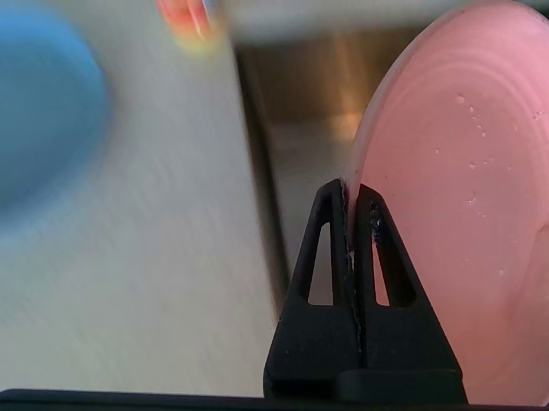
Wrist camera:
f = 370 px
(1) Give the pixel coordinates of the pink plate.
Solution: (484, 217)
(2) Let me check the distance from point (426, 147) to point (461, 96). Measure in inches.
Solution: 1.1
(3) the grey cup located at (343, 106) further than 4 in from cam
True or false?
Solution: No grey cup visible.
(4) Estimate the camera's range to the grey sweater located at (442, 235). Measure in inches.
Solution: Not visible.
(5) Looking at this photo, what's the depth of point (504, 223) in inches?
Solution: 7.3
